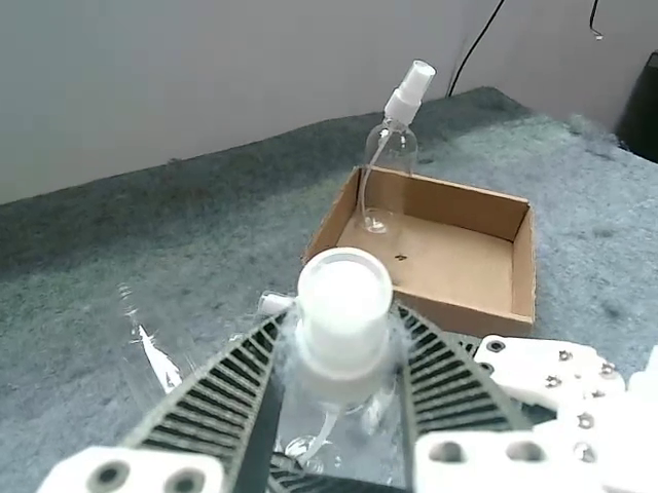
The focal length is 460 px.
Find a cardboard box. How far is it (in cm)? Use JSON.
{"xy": [458, 259], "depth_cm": 38.3}
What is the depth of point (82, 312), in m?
0.32
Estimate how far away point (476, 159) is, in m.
0.52
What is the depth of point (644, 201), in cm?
47.1
